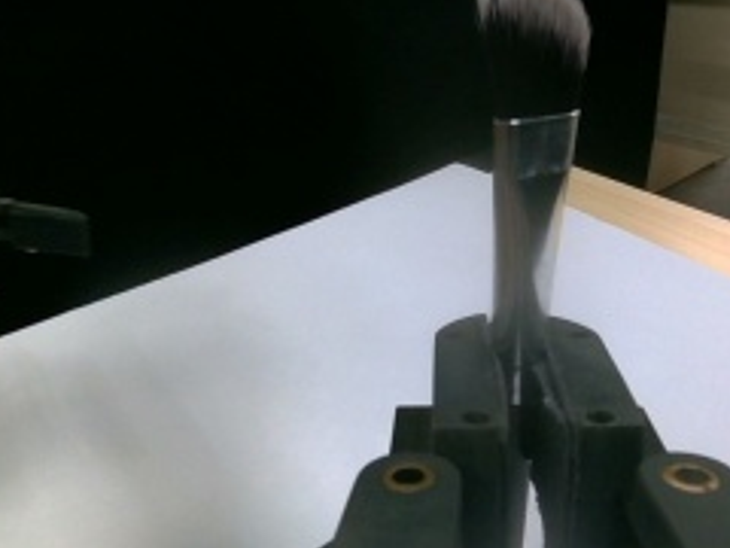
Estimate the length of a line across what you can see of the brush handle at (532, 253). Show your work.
Physical size: about 3.6 cm
Edge pixels: (531, 364), (535, 117)
Size in the image = sqrt((535 - 531)^2 + (364 - 117)^2) = 247 px
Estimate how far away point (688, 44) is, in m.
1.555
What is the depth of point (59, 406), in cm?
40.5
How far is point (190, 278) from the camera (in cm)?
52.3
